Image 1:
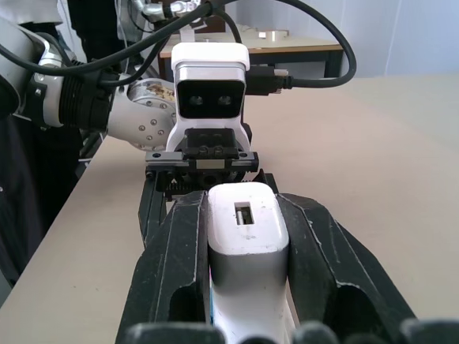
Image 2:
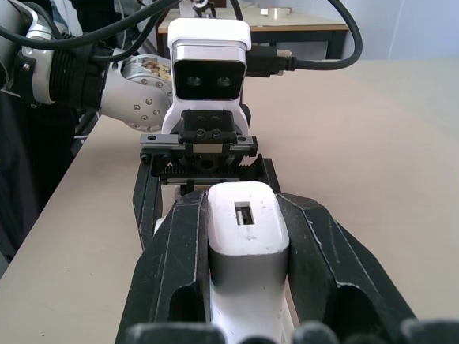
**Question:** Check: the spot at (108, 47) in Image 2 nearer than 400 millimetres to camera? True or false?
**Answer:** true

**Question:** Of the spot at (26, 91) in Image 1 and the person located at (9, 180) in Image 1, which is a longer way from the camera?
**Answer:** the person located at (9, 180) in Image 1

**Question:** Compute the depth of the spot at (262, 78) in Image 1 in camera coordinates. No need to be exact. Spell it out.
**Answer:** two hundred one millimetres

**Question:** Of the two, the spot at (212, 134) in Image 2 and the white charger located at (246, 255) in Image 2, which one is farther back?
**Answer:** the spot at (212, 134) in Image 2

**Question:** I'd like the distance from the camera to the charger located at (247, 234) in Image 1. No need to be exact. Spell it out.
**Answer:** eighty-three millimetres

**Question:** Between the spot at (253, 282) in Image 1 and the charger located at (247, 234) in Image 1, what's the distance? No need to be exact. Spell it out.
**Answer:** thirteen millimetres

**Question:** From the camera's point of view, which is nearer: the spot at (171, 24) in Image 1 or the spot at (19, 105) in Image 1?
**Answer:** the spot at (171, 24) in Image 1

